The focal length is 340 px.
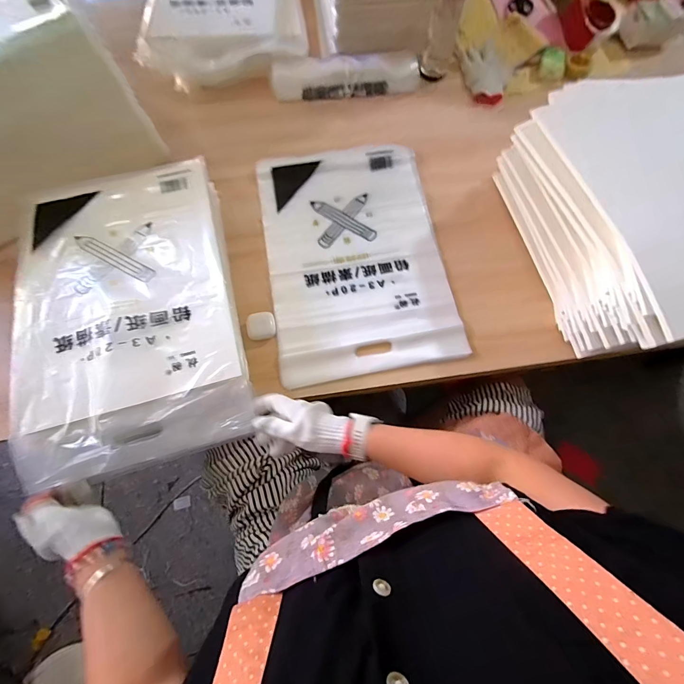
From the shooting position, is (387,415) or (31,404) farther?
(387,415)

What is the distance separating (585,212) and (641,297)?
146mm

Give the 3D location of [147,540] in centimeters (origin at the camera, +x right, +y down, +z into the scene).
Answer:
(-72.7, 74.0, 127.0)

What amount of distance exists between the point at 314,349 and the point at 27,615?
1.709 meters

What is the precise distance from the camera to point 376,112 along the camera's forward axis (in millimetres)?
843

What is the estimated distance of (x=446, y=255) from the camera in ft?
2.321

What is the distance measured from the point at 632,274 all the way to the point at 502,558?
1.413 feet

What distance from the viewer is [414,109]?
0.829 m

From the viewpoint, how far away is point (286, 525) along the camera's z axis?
518 millimetres

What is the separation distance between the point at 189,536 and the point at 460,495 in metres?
1.365

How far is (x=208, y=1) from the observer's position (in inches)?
33.02

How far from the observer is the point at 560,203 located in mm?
542

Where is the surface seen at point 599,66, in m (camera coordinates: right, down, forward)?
(0.663, -0.708, 0.875)

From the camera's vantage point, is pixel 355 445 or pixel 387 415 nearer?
pixel 355 445

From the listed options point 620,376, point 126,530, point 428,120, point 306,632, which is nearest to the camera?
point 306,632

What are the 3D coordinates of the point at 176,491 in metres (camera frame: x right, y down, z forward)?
(-0.650, 0.585, 1.332)

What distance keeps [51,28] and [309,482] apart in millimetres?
829

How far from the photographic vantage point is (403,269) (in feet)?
2.143

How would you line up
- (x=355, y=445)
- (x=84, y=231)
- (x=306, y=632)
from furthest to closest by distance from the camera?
(x=84, y=231) → (x=355, y=445) → (x=306, y=632)

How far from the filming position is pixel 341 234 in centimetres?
68.6

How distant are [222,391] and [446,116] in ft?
2.687

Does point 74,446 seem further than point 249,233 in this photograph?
No

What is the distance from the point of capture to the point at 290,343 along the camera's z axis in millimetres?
600
